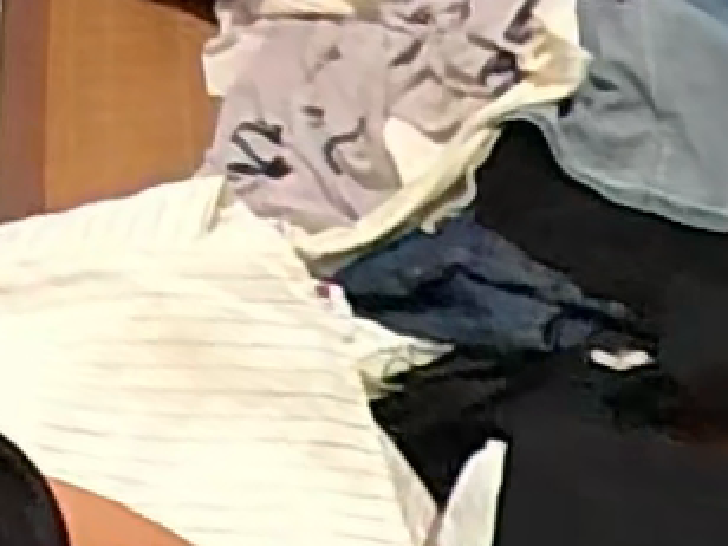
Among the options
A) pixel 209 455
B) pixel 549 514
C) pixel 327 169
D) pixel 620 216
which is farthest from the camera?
pixel 327 169

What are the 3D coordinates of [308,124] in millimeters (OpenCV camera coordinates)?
(-47, -127, 1288)

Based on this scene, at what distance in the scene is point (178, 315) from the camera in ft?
2.504

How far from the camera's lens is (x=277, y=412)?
0.753 m

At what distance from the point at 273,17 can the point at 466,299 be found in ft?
1.463

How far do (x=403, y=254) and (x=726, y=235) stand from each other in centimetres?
24.1

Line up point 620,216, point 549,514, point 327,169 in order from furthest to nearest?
point 327,169 > point 620,216 > point 549,514

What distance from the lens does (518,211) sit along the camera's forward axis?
112.2 centimetres

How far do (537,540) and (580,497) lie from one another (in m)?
0.039

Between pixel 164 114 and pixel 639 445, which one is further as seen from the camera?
pixel 164 114

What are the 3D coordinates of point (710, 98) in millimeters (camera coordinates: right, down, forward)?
(263, -133, 1126)

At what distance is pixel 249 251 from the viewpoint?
2.581 ft

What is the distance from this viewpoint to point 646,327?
1.087 meters

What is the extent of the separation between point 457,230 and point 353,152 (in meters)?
0.184

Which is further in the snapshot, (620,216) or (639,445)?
(620,216)

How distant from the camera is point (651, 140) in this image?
1121 mm

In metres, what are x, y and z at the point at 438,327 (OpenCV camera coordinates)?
(0.052, 0.038, 1.056)

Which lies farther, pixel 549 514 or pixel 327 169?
pixel 327 169

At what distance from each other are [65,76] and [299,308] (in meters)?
0.697

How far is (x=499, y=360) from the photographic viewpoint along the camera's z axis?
1028 mm

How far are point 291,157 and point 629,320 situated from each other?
1.145 feet

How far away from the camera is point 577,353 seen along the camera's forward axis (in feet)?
3.392

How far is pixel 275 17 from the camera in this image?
1388 mm
